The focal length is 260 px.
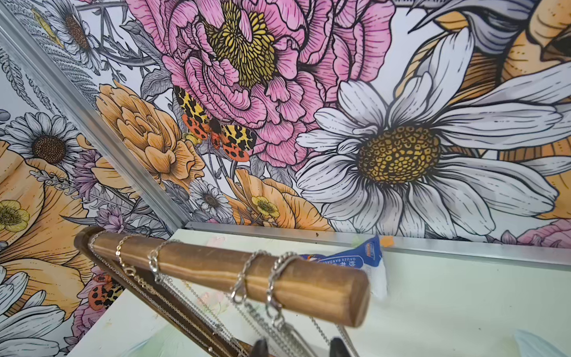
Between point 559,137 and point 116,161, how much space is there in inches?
31.36

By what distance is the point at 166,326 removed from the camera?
46.2cm

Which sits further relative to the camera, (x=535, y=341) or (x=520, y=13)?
(x=535, y=341)

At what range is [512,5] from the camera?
19.9 centimetres

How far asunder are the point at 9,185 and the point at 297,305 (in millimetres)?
698

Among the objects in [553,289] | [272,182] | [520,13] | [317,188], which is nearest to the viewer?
[520,13]

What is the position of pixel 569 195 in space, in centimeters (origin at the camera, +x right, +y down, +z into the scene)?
(28.9, 1.6, 25.2)

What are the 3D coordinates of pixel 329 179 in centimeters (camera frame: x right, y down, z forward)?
(6.8, 0.4, 40.1)

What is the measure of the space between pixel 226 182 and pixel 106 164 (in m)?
0.330

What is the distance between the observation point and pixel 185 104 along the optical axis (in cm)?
45.8

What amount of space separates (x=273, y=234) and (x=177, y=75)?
0.315m

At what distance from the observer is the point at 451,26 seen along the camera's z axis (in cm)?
22.4

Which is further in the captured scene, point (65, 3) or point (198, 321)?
point (65, 3)

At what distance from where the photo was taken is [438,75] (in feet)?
0.816

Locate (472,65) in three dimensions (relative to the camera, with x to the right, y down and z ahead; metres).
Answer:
(0.166, -0.092, 0.231)

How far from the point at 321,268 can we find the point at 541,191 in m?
0.309

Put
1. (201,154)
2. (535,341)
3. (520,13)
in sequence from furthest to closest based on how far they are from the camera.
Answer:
(201,154) → (535,341) → (520,13)

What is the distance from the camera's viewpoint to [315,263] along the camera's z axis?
9.3cm

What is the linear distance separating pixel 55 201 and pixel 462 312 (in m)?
0.761

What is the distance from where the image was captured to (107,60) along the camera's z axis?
48.7cm

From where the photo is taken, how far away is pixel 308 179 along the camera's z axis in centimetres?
42.5

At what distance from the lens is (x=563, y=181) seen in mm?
247

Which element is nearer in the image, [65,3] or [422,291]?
[422,291]
